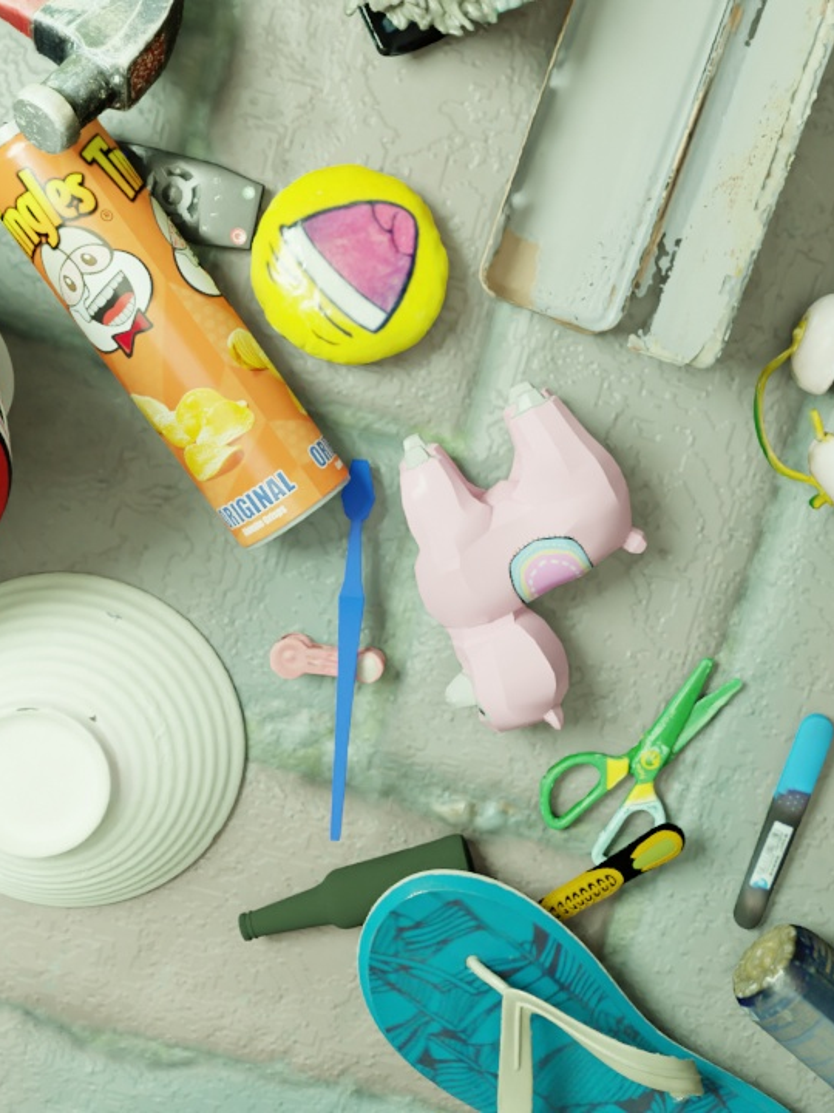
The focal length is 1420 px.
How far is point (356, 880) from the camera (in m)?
0.714
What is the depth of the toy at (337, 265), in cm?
67.4
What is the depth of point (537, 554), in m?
0.656
